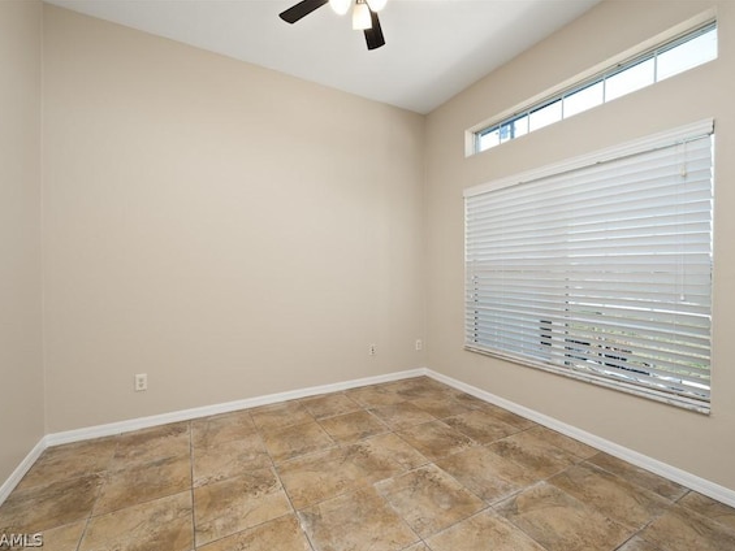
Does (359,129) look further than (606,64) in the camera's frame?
Yes

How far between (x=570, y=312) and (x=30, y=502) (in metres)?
3.56

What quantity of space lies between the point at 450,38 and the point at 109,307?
3.44 metres

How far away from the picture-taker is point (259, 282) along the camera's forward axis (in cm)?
302

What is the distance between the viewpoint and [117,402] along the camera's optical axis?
98.1 inches

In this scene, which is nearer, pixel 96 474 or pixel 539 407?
pixel 96 474

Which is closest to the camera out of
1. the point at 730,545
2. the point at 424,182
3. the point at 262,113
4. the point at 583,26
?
the point at 730,545

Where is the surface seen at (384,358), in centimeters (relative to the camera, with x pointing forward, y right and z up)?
(371, 20, -95)

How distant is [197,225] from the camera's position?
2.75m

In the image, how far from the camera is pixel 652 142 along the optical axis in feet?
6.59

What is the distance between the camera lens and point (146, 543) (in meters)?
1.45

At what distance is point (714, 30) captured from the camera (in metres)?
1.85

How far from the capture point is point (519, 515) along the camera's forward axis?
5.36 feet

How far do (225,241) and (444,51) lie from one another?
253cm

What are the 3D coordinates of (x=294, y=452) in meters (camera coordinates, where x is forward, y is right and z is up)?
(2.21, -0.50, -1.22)

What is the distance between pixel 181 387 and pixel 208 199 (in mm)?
1614

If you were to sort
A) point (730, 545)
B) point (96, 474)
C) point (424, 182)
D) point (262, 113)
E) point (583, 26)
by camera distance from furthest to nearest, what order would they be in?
1. point (424, 182)
2. point (262, 113)
3. point (583, 26)
4. point (96, 474)
5. point (730, 545)

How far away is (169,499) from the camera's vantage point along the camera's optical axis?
174 centimetres

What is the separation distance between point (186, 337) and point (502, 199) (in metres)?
3.05

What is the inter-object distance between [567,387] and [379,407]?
1.55 metres

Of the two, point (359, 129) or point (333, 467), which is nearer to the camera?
point (333, 467)

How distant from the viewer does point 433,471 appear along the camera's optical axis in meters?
2.01

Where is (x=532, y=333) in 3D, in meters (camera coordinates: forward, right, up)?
(2.74, 1.40, -0.49)
